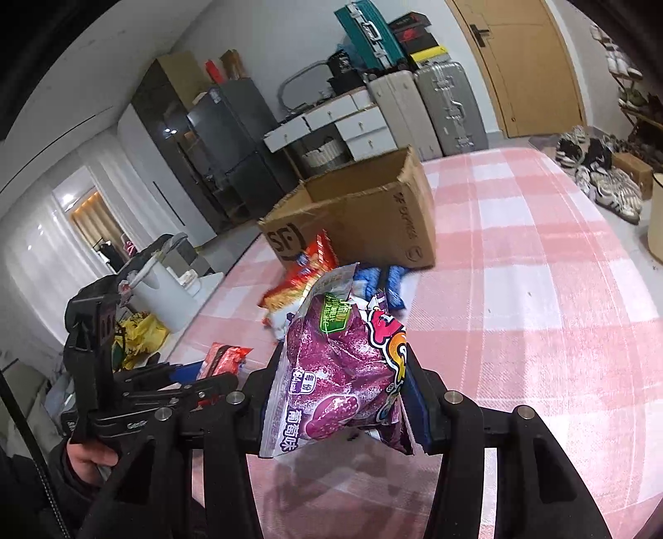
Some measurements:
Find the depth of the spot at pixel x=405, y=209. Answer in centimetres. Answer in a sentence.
Along the camera's viewing axis, the spot at pixel x=405, y=209 is 25.0 centimetres out.
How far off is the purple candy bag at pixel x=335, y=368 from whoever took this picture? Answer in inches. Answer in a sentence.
The purple candy bag at pixel x=335, y=368 is at a depth of 3.9 inches.
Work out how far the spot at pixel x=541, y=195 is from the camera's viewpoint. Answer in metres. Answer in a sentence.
The spot at pixel x=541, y=195 lies at roughly 0.288 metres from the camera.
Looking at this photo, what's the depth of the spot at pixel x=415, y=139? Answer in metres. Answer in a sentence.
The z-distance from the camera to the spot at pixel x=415, y=139 is 1.856 metres.
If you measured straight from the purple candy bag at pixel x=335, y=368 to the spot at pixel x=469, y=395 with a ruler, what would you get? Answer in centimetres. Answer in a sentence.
Taking depth into account, the purple candy bag at pixel x=335, y=368 and the spot at pixel x=469, y=395 are 13.3 centimetres apart.
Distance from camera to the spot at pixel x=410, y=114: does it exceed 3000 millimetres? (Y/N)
N.
